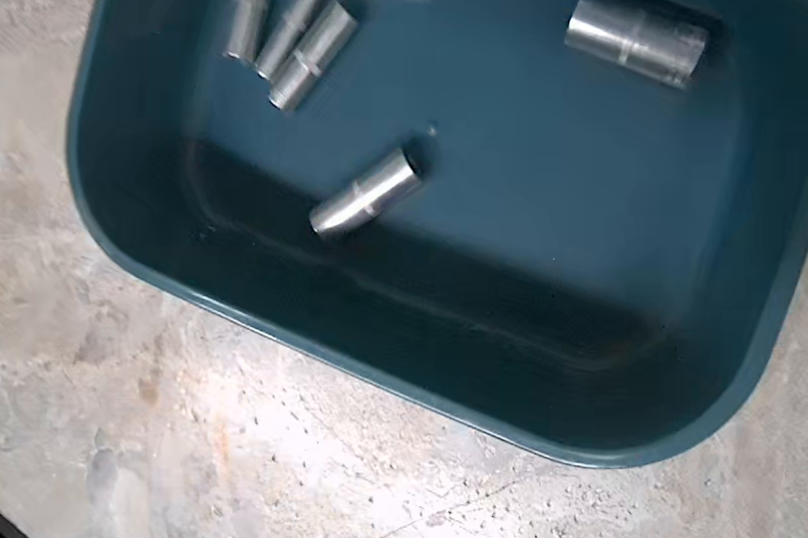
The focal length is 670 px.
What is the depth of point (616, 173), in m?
0.25
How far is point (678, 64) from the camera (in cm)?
23.7
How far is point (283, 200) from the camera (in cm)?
28.6
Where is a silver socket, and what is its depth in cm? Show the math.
Position in the image: (389, 178)
Edge pixels: (318, 233), (412, 164)
Size in pixels = sqrt((412 - 318)^2 + (233 - 164)^2) = 117 px
Actual size ≈ 4.7 cm
Depth = focal length * actual size / size in pixels = 670 * 4.7 / 117 = 26.9 cm
